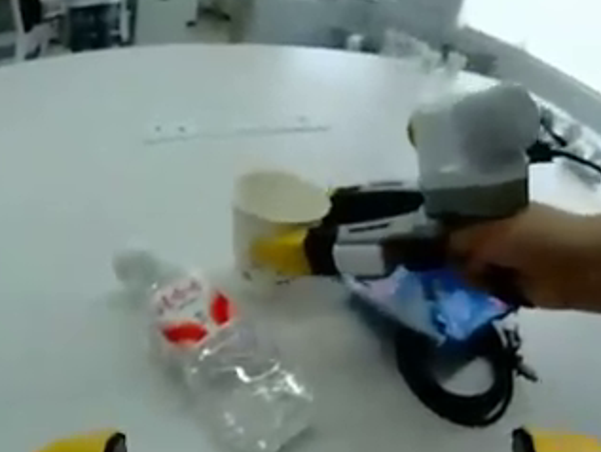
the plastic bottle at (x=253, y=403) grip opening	0.05 meters.
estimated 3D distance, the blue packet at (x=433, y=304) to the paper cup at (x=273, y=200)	0.14 meters.
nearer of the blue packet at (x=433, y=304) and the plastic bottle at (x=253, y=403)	The plastic bottle.
